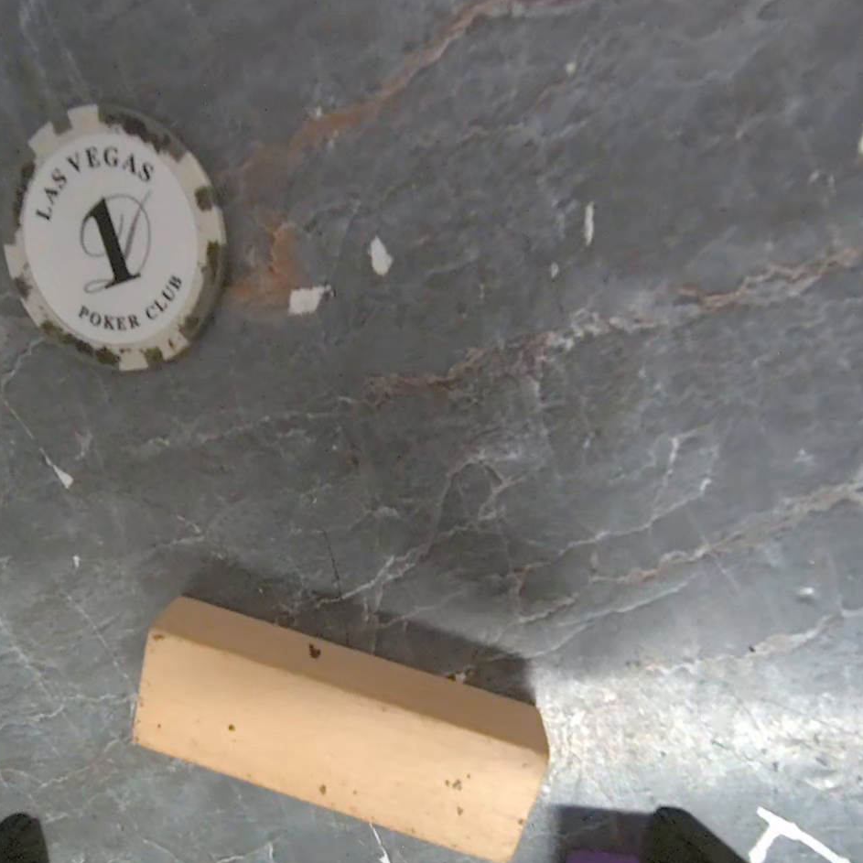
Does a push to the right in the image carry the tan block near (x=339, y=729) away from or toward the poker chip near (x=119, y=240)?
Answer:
Away from.
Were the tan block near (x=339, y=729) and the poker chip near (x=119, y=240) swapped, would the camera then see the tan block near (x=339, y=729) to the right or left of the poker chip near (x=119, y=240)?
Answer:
Left.
